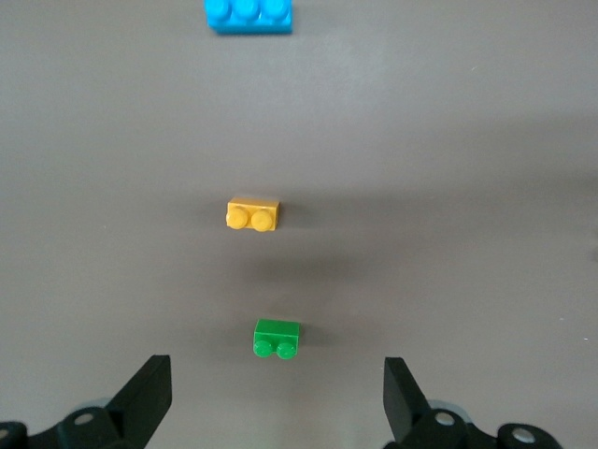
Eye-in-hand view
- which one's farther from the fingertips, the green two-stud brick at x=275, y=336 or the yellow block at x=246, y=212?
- The green two-stud brick
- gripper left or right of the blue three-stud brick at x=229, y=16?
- Right
